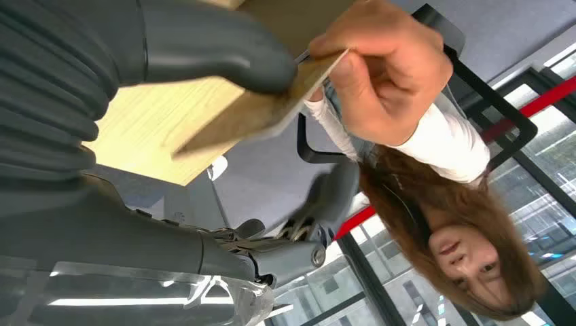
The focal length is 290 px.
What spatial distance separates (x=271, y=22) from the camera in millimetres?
332

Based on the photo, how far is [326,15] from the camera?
264mm

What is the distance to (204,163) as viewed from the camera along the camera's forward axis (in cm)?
69.6

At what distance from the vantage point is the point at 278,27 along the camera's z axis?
0.311 meters

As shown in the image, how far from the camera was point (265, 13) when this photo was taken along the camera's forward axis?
0.360 meters

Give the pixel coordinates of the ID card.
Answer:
(265, 108)

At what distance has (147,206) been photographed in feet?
6.663
